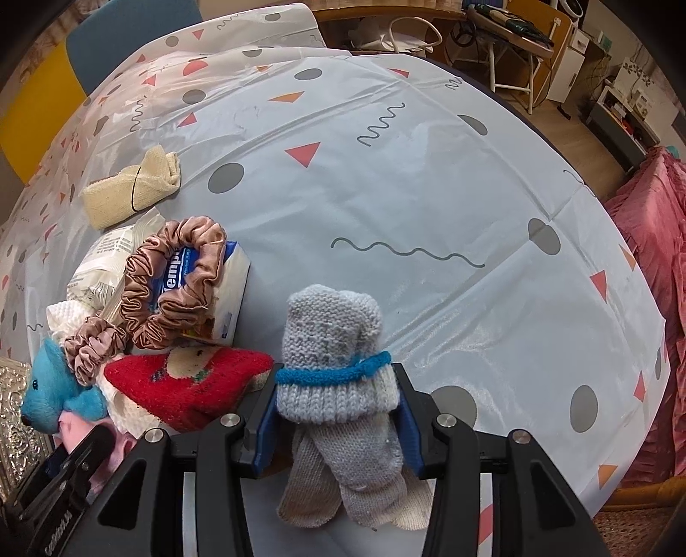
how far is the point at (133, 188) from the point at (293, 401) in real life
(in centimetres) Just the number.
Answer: 21.9
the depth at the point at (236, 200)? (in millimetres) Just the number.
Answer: 166
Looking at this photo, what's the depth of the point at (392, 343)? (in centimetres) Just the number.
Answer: 13.0
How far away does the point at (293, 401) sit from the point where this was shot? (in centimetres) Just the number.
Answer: 8.2
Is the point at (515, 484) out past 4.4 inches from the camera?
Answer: no
